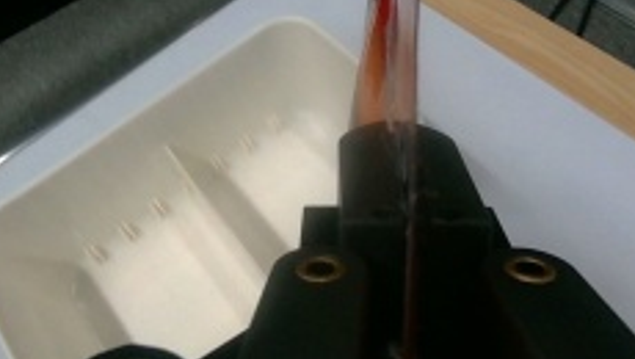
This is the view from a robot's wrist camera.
For point (x=158, y=153) and point (x=17, y=125), whose distance to the camera is larger?
Answer: Point (x=17, y=125).
For point (x=20, y=109) and point (x=158, y=158), whose distance to the camera is larger?
Answer: Point (x=20, y=109).
what depth is point (x=509, y=142) at
Answer: 41.1cm.
How far into the scene is point (x=572, y=238), counting from the camera?
Answer: 37.1cm.
Camera distance of point (x=586, y=241)?
Answer: 36.9cm.
Give me the direct distance from point (x=586, y=241) to point (x=17, y=125).
Answer: 129.8cm.
